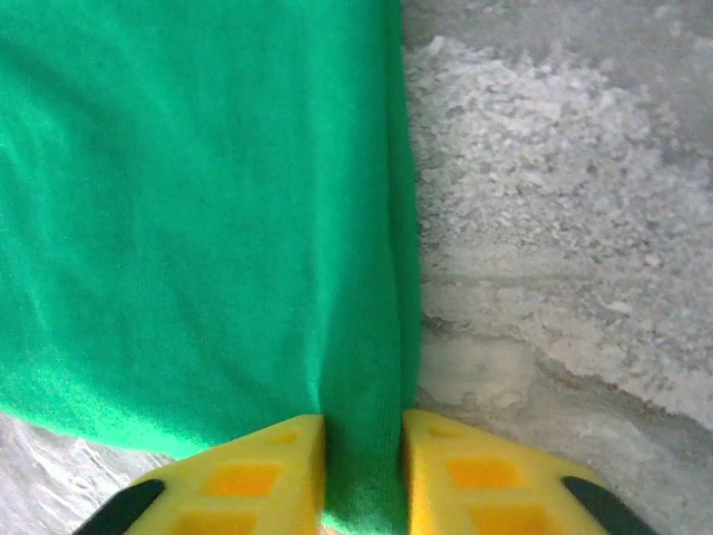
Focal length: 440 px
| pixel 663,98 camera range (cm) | 6.7 |
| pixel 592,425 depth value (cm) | 7.9 |
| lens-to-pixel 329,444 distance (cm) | 9.0 |
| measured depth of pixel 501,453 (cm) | 7.1 |
